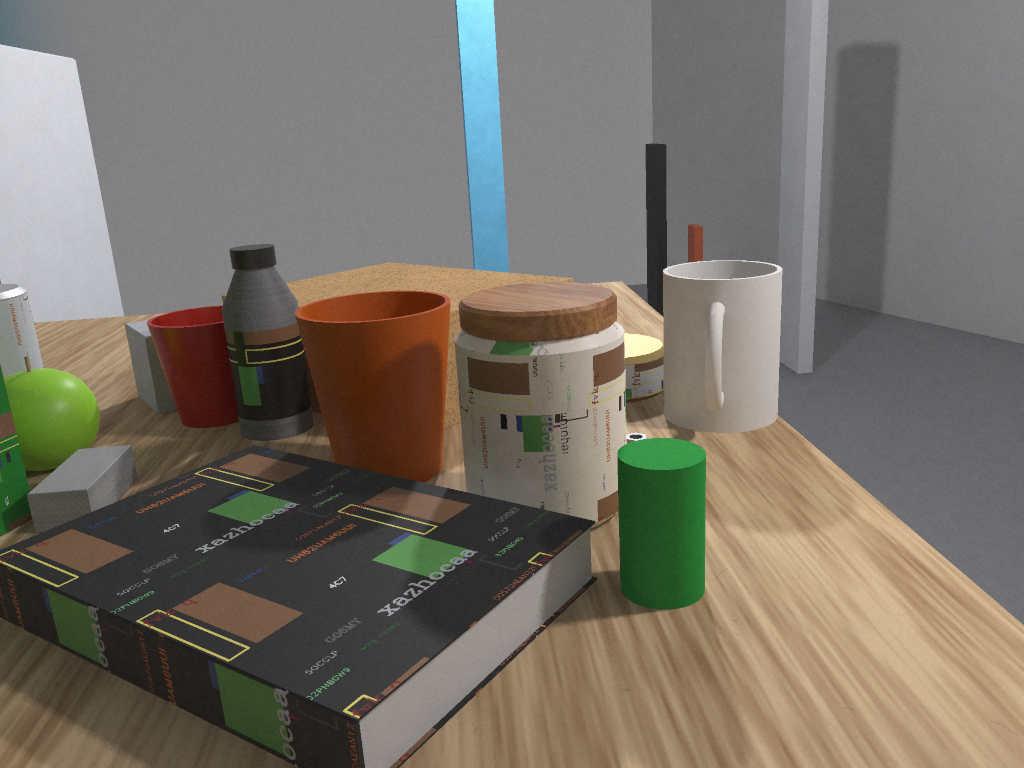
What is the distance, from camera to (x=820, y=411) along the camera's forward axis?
282.8 cm

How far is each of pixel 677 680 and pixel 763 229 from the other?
15.636 feet

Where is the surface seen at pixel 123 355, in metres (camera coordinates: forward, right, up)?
(0.883, -0.397, 0.029)

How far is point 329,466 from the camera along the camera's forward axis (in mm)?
473

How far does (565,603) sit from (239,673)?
143 mm

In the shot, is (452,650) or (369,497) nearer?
(452,650)

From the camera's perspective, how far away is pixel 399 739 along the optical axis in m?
0.29

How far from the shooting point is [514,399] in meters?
0.42

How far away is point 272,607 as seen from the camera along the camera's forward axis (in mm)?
334

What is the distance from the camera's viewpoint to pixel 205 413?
0.64 meters

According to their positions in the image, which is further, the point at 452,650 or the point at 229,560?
the point at 229,560

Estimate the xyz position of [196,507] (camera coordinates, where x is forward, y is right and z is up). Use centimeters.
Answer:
(43.0, -15.7, -6.1)

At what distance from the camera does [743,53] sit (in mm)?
4711

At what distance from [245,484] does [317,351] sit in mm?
83

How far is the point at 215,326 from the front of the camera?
616mm

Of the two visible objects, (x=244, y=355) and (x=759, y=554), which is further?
(x=244, y=355)

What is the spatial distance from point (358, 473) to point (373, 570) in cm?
11.0
